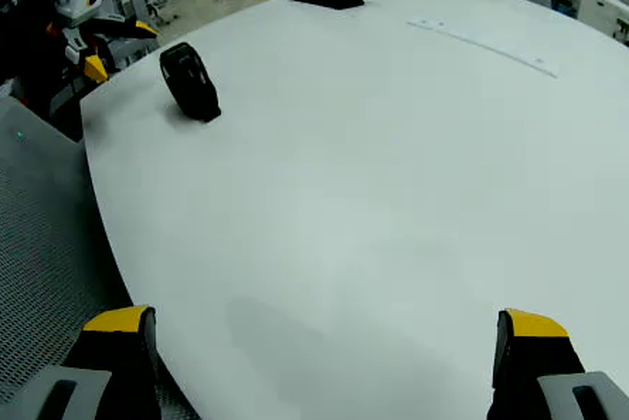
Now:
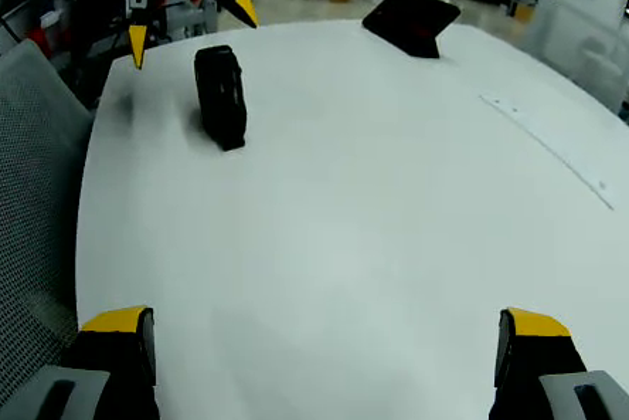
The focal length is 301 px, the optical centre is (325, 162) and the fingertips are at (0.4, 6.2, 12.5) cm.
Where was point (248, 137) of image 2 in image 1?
[222, 106]
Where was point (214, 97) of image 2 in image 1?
[185, 83]
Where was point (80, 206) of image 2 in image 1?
[101, 214]
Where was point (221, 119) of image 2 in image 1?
[196, 98]
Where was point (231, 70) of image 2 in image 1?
[193, 57]
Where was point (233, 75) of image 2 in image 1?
[196, 61]
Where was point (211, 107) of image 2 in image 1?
[184, 93]
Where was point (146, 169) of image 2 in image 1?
[143, 163]
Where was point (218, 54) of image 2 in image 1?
[178, 50]
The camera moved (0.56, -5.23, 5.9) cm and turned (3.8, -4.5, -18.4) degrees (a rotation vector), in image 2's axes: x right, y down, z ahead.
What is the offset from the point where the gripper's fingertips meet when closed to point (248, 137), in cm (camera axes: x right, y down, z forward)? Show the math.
Same point in image 1: (222, 106)
Lens distortion: too large to triangulate
Estimated depth ≈ 31.4 cm
Right of the camera ≈ -8.3 cm
Down from the camera ≈ -2.7 cm
Offset = (right, down, depth) − fingertips = (-8.3, -2.7, 31.4) − (0.4, 6.2, 12.5) = (-8.7, -8.9, 18.9) cm
Would closing now pinch that exact spot? no
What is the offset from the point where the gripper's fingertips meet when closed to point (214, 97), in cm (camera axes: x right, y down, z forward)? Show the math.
Same point in image 1: (185, 83)
Lens distortion: too large to triangulate
Estimated depth ≈ 28.1 cm
Right of the camera ≈ -11.1 cm
Down from the camera ≈ -6.5 cm
Offset = (right, down, depth) − fingertips = (-11.1, -6.5, 28.1) − (0.4, 6.2, 12.5) = (-11.5, -12.7, 15.6) cm
Would closing now pinch that exact spot? no
